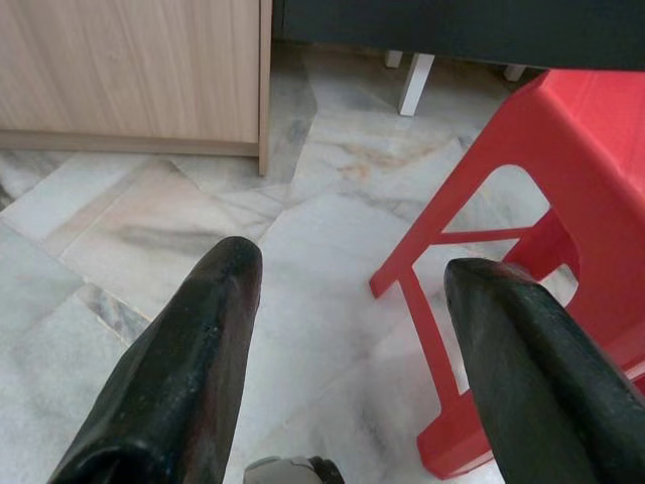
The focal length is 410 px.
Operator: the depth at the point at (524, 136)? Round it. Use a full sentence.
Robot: In camera coordinates, the point at (524, 136) has a depth of 40 cm.
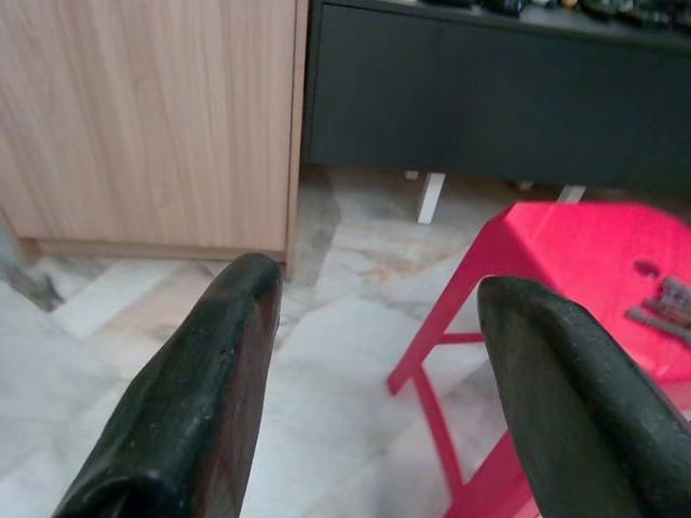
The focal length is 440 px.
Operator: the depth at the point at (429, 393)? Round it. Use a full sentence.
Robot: In camera coordinates, the point at (429, 393) has a depth of 70 cm.
